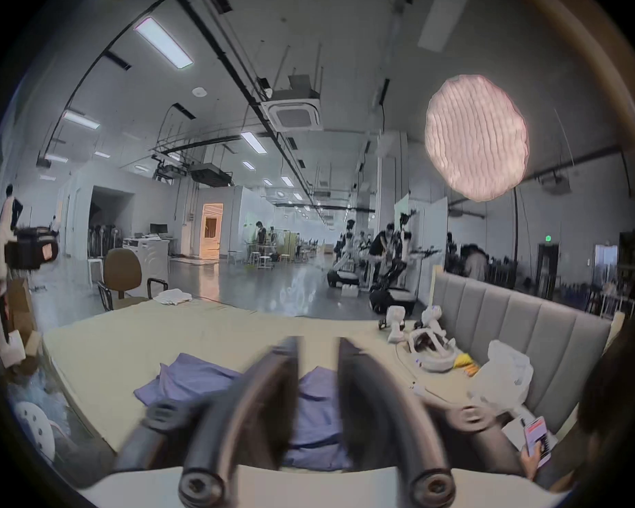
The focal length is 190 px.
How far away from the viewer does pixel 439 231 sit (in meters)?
2.585

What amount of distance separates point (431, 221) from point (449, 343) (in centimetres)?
275.5

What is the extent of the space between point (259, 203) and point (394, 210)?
17.744 feet

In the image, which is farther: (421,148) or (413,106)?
(421,148)

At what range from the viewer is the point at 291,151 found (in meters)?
7.673

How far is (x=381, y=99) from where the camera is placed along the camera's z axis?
3.550 m

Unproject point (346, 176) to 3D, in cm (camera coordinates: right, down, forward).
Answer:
(130.2, -350.7, 831.2)

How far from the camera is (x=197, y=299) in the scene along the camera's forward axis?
125.2 cm

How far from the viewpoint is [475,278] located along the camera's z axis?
2556mm

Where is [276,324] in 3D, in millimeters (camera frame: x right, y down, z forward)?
(-240, 408, 1066)

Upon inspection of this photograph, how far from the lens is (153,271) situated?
2.108 metres

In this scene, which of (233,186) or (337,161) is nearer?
(233,186)

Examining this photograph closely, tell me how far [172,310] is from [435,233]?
11.180 feet

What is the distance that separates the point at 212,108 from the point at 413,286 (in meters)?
7.637

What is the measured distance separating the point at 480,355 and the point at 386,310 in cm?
212.4

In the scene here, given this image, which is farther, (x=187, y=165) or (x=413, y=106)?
(x=187, y=165)

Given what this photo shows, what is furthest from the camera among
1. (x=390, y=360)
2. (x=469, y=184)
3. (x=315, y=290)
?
(x=315, y=290)

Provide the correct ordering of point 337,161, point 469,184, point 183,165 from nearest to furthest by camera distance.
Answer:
point 469,184 < point 183,165 < point 337,161

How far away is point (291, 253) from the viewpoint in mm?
7590

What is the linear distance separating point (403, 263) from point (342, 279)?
5.338 ft

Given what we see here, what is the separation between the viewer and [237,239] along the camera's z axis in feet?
23.209

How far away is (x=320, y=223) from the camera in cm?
803.3

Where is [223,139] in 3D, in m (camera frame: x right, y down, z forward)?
(-2.645, -3.178, 4.427)
